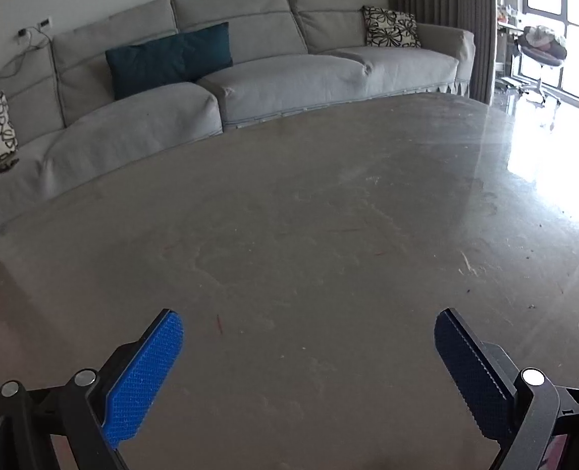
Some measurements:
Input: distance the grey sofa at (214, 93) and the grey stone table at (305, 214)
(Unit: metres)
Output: Roughly 1.051 meters
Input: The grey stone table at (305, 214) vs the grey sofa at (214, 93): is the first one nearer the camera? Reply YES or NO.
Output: YES
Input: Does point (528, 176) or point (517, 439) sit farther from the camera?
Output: Point (528, 176)
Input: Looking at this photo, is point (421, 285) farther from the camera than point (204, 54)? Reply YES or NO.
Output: NO
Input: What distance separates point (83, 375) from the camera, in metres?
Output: Roughly 0.067 meters
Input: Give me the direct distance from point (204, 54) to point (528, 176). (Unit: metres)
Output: Roughly 1.522 meters
